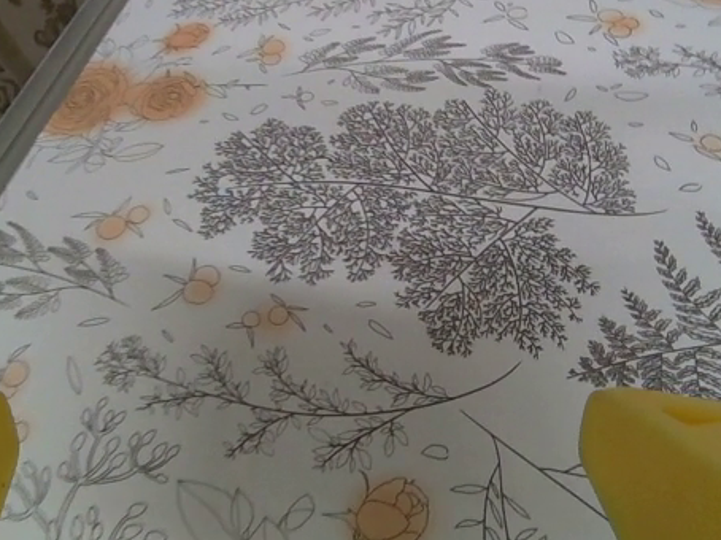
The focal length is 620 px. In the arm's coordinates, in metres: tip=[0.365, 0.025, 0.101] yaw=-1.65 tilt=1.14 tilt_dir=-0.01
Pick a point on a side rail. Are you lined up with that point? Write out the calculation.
Side rail: at (34, 131)
Going straight down, the gripper lands at: (371, 528)
Gap right in the image ≈ -0.145 m
Gap up in the image ≈ 0.170 m
Image right, in the arm's axes = (cos(yaw), sin(yaw)) = (cos(-1.65), sin(-1.65)) = (-0.079, -0.997)
Image up, in the arm's axes = (-sin(yaw), cos(yaw)) = (0.997, -0.079)
Move = gap right * image right + gap up * image up = -0.145 * (-0.079, -0.997) + 0.170 * (0.997, -0.079) = (0.181, 0.131) m
Target = tip + move = (0.365, 0.025) + (0.181, 0.131) = (0.546, 0.156) m
Distance to move = sqrt(0.181^2 + 0.131^2) = 0.223 m
Lined up (within 0.02 m)? 0.223 >= 0.02, so no
